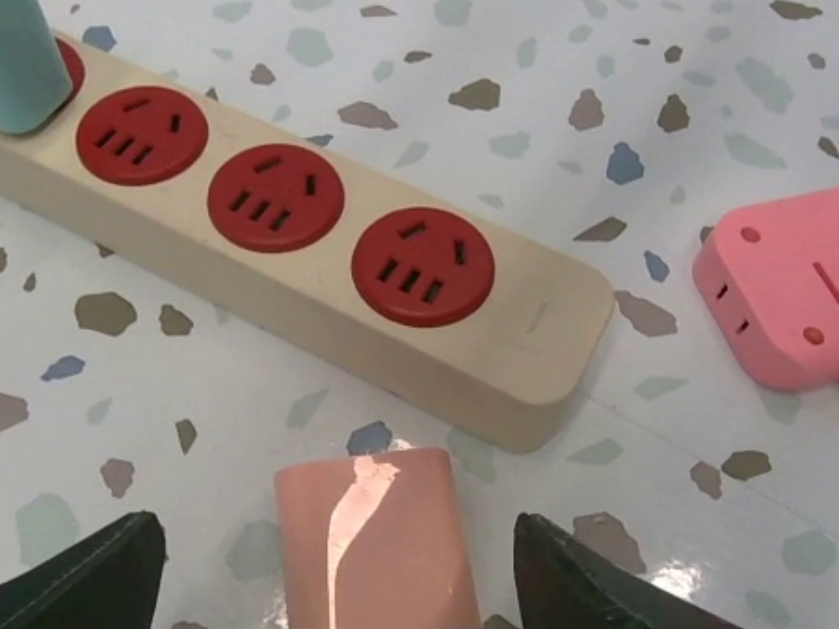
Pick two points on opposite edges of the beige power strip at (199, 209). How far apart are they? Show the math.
Physical span ~ 5.1 cm
Edges: (167, 277), (244, 116)
Span in the image = sqrt((244 - 167)**2 + (277 - 116)**2) = 178 px
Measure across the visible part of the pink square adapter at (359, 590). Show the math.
Physical span ~ 4.0 cm
Edges: (288, 601), (472, 575)
Span in the image = sqrt((472 - 288)**2 + (601 - 575)**2) = 186 px
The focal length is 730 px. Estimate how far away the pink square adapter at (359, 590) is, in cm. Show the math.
Depth = focal length * physical span / span in the image = 730 * 4.0 / 186 = 15.7 cm
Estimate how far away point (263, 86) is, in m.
0.26
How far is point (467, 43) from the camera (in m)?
0.27
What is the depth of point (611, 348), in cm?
21.2
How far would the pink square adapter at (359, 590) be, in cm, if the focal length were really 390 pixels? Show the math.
Depth = focal length * physical span / span in the image = 390 * 4.0 / 186 = 8.4 cm
